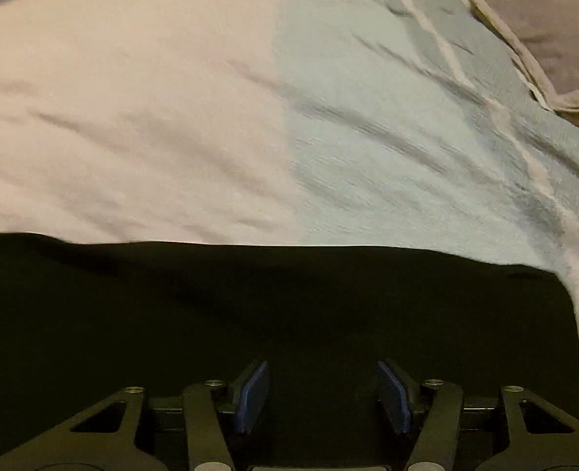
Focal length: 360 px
### Tell me how far into the scene pixel [8, 212] sits, measured from the camera.
1) 66.4 cm
2) 43.7 cm
3) 18.9 cm
4) 28.8 cm
4) 28.8 cm

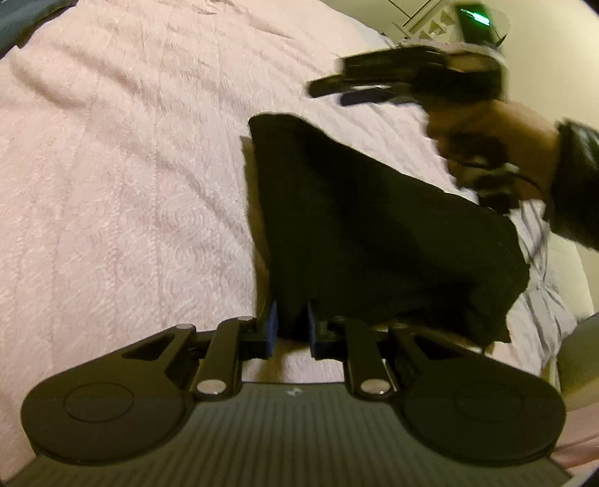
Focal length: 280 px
### Tell me how far into the scene pixel [274, 26] sits, measured from the camera.
1) 19.1 cm
2) 35.0 cm
2) 35.0 cm

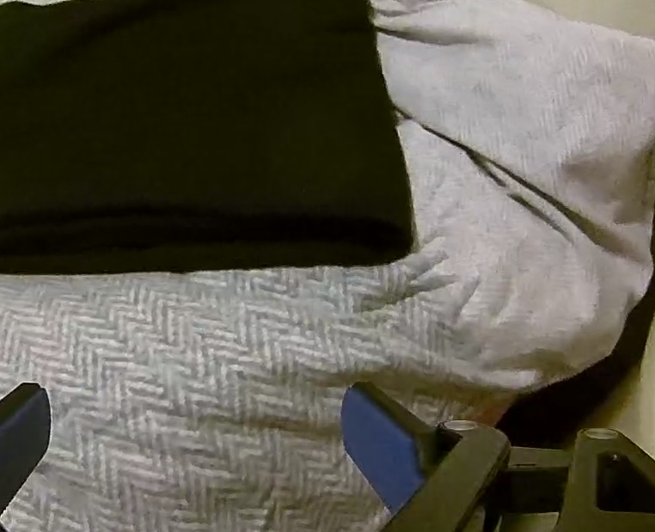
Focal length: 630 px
### Tell me how far into the scene pixel [435, 148] sits, measured from the camera.
1) 43.3 cm
2) 86.4 cm
3) 343.7 cm
4) 172.4 cm
1) 43.3 cm

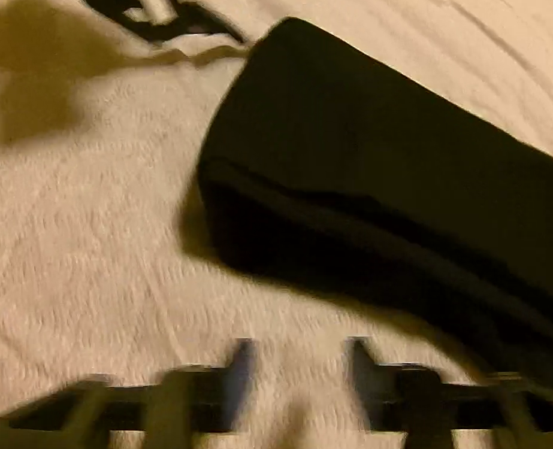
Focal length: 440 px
### Tell me how far into the scene pixel [118, 399] sits, measured from the camera.
1) 7.9 cm
2) 59.9 cm
3) 30.5 cm
4) 15.6 cm
1) 7.9 cm

